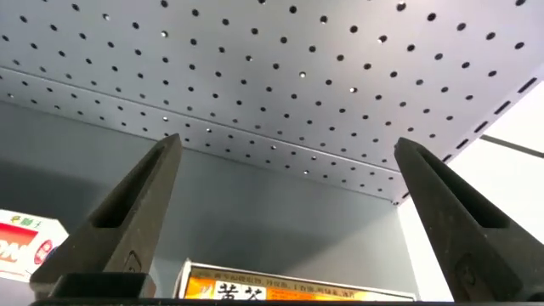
Who's farther from the camera here, the spot at (465,29) or the spot at (201,113)? -> spot at (201,113)
What distance is the spot at (440,23) from the camera at, in cm? Leave out the unit. -> 19.6
Give me the depth of the spot at (206,275). Measure in cm. Leave out the unit. -> 19.0
At what distance from the camera does the spot at (122,53) appear, in cm? Leave out the unit. -> 24.9
How far do you reckon the spot at (465,29) is from the spot at (99,28), in cm? Leave out the unit. -> 28.9
Could you estimate how much farther the spot at (188,206) is from the camera than the spot at (99,28), in cm? Leave out the unit. -> 4.8
